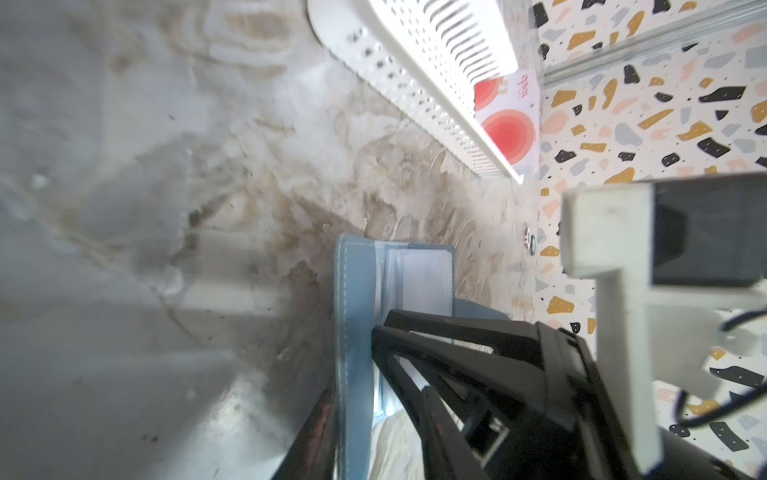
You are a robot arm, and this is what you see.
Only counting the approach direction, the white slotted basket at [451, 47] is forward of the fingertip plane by 0.224 m.
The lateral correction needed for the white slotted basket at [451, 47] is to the right.
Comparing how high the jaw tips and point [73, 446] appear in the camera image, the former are higher.
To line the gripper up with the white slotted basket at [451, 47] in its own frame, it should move 0.067 m to the right and 0.132 m up.
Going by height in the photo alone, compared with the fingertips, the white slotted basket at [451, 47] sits higher.
